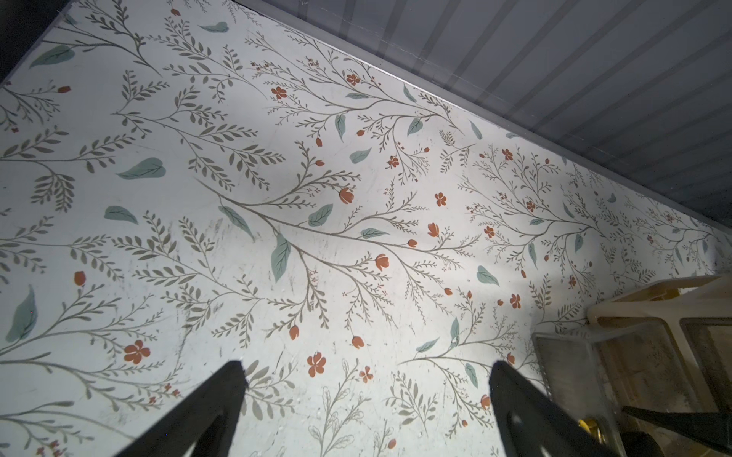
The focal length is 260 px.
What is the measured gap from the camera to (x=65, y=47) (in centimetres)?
21.9

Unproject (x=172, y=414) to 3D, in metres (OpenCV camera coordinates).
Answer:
(-0.051, 0.046, 0.068)

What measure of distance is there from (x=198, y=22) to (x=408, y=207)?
28.6 cm

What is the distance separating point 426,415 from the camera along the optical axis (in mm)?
231

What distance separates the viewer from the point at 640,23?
28.1 cm

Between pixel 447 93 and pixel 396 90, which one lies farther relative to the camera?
pixel 447 93

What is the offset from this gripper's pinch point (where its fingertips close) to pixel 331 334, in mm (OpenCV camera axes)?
(-30, 37, 129)

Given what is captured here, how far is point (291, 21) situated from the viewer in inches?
12.50

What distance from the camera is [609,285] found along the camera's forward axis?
0.36m

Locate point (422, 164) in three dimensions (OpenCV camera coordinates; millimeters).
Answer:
(69, -72, 311)

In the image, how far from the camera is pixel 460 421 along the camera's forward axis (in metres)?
0.24

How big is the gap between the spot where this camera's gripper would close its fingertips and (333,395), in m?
0.14

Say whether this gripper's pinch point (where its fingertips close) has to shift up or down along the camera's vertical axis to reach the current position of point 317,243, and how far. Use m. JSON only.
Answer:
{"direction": "up", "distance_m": 0.036}

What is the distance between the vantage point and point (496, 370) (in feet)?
0.30

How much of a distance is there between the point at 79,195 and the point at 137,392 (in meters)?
0.14

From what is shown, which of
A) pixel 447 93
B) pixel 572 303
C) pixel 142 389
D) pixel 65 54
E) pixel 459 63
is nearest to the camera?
pixel 142 389

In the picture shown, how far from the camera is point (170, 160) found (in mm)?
221

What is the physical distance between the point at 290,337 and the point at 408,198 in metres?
0.18

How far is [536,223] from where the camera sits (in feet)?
1.14

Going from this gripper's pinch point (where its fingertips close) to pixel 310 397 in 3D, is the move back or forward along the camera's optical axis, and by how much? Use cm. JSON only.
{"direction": "forward", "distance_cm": 11.1}

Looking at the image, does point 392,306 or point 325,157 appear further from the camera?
point 325,157

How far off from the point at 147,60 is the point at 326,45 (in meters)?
0.18

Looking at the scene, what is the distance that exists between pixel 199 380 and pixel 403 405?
0.544ft

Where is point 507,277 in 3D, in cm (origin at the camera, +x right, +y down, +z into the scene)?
(16.9, 5.5, 30.5)

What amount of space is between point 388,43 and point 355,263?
290 millimetres

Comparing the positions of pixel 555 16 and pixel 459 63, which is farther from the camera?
pixel 459 63

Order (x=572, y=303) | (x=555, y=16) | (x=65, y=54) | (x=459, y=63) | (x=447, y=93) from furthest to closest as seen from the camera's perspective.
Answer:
1. (x=447, y=93)
2. (x=459, y=63)
3. (x=572, y=303)
4. (x=555, y=16)
5. (x=65, y=54)
